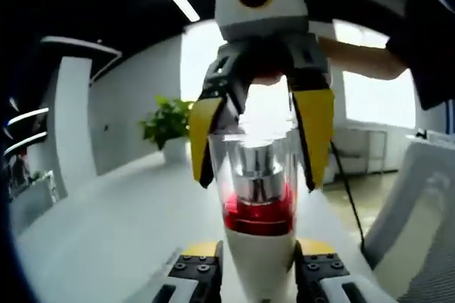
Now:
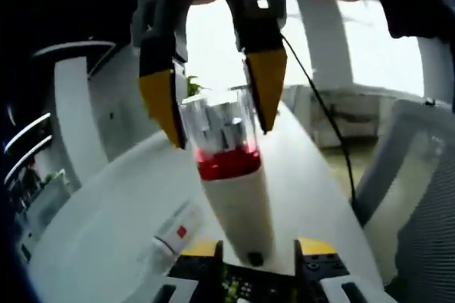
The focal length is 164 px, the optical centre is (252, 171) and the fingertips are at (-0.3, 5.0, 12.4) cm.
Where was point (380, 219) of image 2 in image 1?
[390, 263]
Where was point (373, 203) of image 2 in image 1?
[384, 247]
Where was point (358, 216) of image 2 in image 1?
[368, 260]
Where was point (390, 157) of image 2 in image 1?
[404, 198]
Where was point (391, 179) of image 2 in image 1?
[403, 222]
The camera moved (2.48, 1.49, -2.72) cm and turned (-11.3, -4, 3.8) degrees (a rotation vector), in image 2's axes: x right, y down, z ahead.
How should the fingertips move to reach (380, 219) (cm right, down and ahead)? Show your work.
Match in image 1: (390, 263)
Lens distortion: too large to triangulate
Depth ≈ 15.6 cm
Right of the camera ≈ 16.5 cm
Down from the camera ≈ 6.2 cm
Offset = (right, down, depth) − fingertips = (16.5, 6.2, 15.6) − (-0.3, 5.0, 12.4) = (16.8, 1.2, 3.2) cm
If I closed now, would that point be between the fingertips? no
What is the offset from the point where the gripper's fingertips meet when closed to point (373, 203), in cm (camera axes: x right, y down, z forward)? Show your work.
Match in image 1: (384, 247)
Lens distortion: too large to triangulate
Depth ≈ 17.4 cm
Right of the camera ≈ 16.4 cm
Down from the camera ≈ 4.3 cm
Offset = (right, down, depth) − fingertips = (16.4, 4.3, 17.4) − (-0.3, 5.0, 12.4) = (16.7, -0.7, 5.0) cm
If I closed now, would that point be between the fingertips? no
